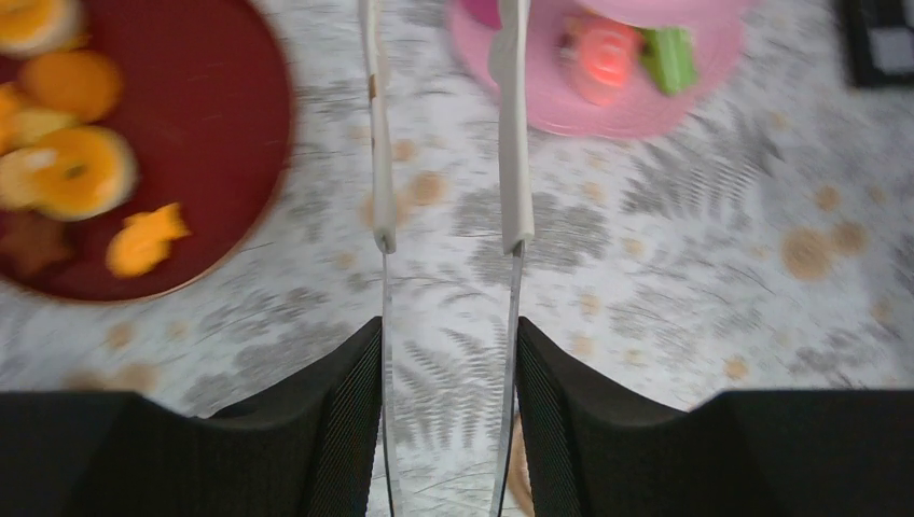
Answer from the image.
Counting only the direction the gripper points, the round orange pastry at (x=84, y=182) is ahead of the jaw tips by 190 millimetres.
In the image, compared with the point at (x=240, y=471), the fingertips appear higher.
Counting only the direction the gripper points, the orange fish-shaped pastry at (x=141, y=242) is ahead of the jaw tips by 162 millimetres.
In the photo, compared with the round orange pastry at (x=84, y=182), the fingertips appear lower.
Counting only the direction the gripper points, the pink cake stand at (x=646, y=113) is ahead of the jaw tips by 274 millimetres.
